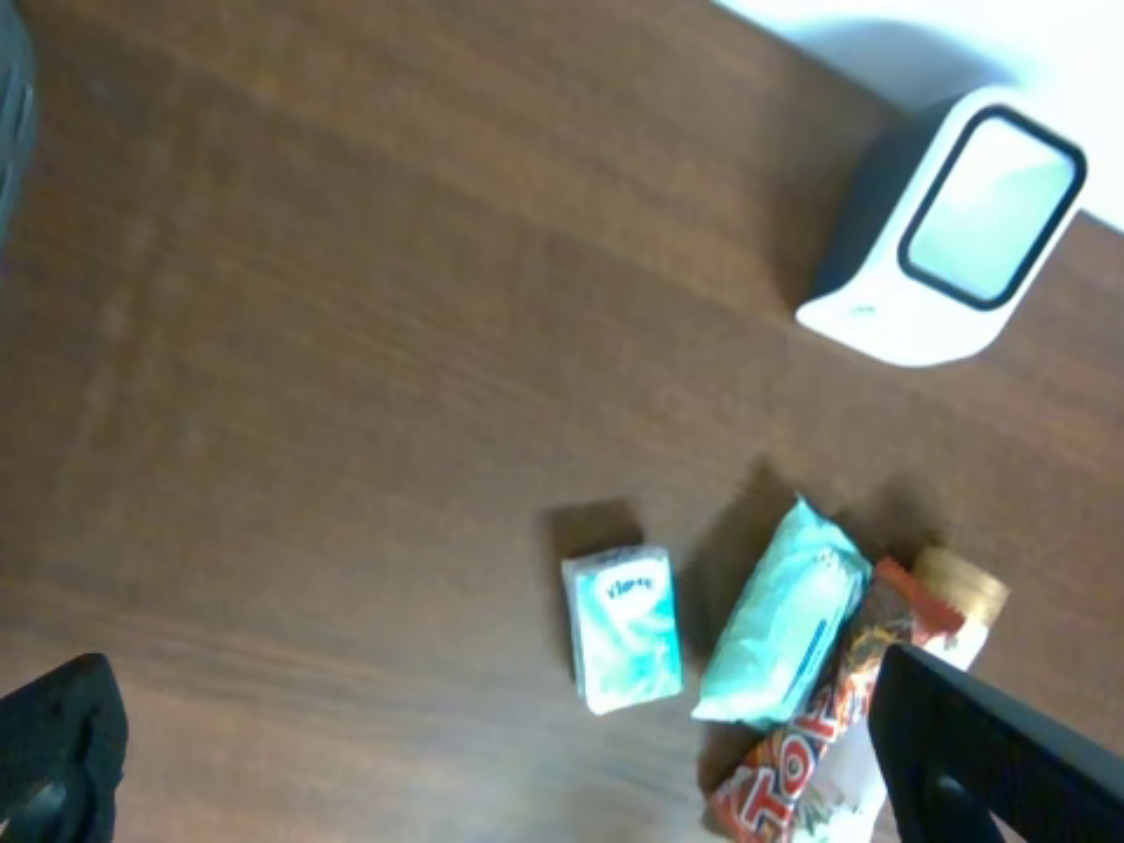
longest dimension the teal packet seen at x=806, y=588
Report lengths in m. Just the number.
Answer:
0.116
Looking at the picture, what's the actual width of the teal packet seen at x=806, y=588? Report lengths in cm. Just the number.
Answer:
5.2
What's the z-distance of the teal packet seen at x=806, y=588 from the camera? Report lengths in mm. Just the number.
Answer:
400
